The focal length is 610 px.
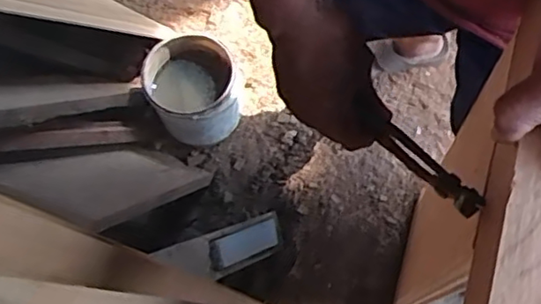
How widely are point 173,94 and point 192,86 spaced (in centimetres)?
4.2

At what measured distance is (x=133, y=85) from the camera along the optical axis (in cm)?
130.6

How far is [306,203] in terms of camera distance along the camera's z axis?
1260mm

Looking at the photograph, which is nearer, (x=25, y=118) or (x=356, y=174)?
(x=25, y=118)

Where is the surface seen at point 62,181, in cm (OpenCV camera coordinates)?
(-32.1, 4.1, 100.6)

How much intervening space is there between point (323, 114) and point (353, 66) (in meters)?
0.048

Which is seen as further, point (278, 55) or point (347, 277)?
point (347, 277)

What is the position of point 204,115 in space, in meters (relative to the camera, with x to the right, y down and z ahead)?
(-0.121, -0.070, 1.175)

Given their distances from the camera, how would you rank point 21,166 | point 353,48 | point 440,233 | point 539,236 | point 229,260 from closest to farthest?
point 539,236 → point 353,48 → point 440,233 → point 21,166 → point 229,260

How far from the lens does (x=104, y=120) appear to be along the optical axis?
1.202 metres

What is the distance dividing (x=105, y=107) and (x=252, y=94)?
1.043ft

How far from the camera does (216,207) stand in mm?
1261

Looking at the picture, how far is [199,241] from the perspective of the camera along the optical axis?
1.085 meters

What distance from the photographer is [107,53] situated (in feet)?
4.946

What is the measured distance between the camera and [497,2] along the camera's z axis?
482 mm

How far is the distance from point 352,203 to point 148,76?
48.4 cm

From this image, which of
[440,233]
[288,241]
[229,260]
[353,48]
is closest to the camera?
[353,48]

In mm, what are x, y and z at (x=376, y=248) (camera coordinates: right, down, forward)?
(211, 189, 1217)

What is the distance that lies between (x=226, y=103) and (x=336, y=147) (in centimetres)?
25.0

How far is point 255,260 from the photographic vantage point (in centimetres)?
117.3

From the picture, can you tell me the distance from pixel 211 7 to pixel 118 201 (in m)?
0.563

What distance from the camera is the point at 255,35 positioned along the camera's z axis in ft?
4.649
